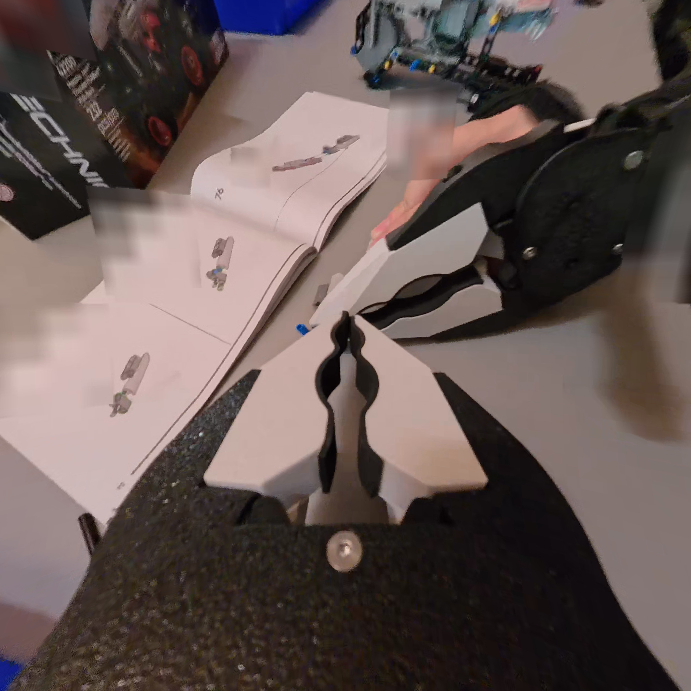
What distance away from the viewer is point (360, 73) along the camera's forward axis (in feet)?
1.098

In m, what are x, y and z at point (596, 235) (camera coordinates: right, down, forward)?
(0.109, -0.048, 0.129)

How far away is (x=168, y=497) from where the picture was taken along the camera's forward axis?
0.061 m

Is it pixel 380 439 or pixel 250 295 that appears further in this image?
pixel 250 295

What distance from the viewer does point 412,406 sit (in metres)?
0.084

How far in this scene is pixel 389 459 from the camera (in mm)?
69

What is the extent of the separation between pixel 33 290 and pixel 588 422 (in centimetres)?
36.8

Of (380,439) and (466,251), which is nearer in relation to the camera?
(380,439)

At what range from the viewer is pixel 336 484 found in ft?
0.485

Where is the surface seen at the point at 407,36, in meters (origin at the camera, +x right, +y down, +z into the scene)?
(0.059, -0.293, 0.284)

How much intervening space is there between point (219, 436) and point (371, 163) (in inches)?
10.47

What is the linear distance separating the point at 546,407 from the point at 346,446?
0.110 meters

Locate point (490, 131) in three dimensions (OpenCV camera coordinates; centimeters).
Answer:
(6.7, -9.8, 13.7)

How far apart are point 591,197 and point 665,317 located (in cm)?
12.3

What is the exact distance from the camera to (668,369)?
0.164 metres

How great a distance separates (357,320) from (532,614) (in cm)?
10.0

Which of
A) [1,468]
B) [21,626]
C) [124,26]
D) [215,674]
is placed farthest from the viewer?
[124,26]

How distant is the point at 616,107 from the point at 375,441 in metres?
0.142

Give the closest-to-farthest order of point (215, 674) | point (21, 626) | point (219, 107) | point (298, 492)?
1. point (215, 674)
2. point (298, 492)
3. point (21, 626)
4. point (219, 107)

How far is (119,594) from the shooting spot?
48 millimetres

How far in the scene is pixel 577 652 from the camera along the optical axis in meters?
0.039

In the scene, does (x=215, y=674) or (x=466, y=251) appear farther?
(x=466, y=251)

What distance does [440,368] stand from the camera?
0.566 ft
